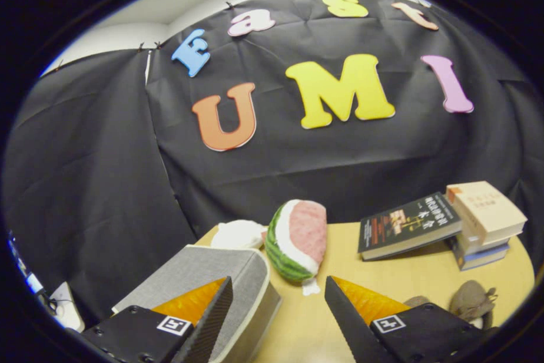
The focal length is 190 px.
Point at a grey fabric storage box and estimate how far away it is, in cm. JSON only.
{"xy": [248, 323], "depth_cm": 24.1}
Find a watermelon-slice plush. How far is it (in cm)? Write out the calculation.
Pixel: (295, 236)
Endpoints: (265, 241), (325, 250)
Size in pixels = sqrt((325 - 265)^2 + (250 - 241)^2) = 61 px
Real size ≈ 14.5 cm
Depth = focal length * real size / size in pixels = 190 * 14.5 / 61 = 45.2 cm
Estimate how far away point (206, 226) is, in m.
0.997
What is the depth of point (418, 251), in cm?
38.4
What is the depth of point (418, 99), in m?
0.472
